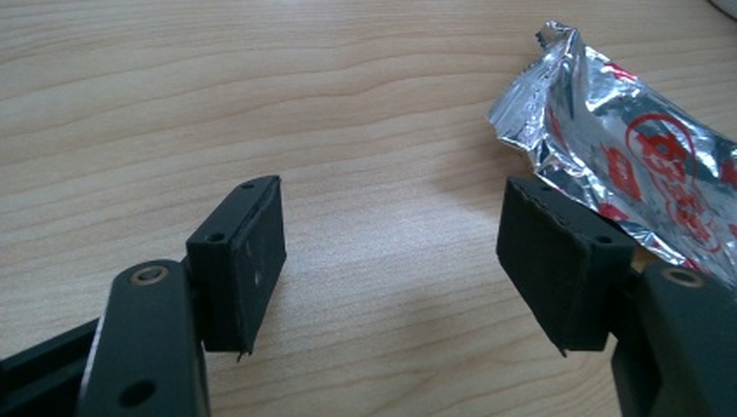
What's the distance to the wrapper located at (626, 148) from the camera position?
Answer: 166 millimeters
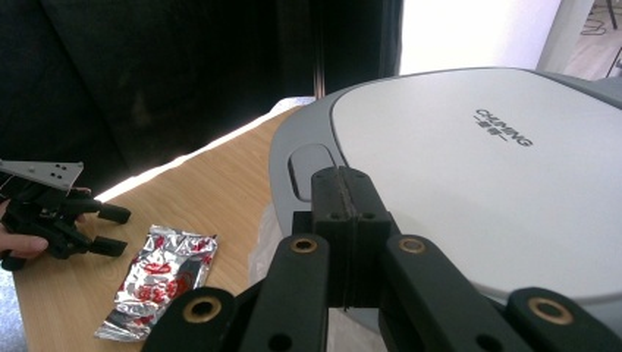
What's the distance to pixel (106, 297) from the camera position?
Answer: 396 millimeters
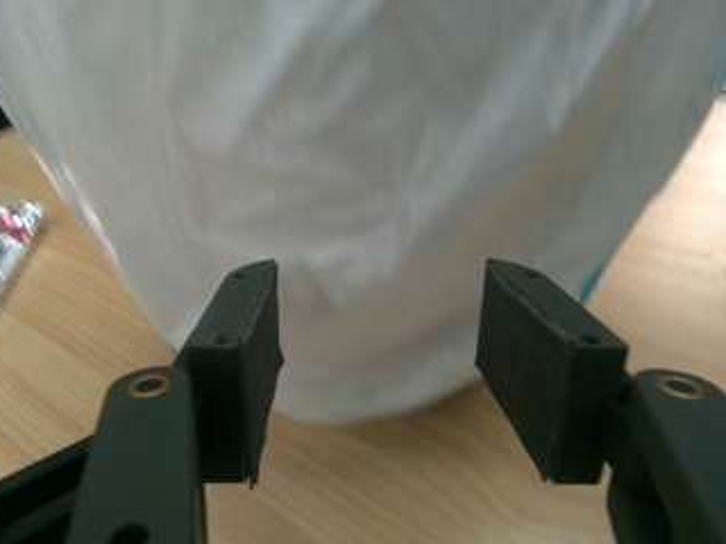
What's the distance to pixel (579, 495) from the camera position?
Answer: 188 millimeters
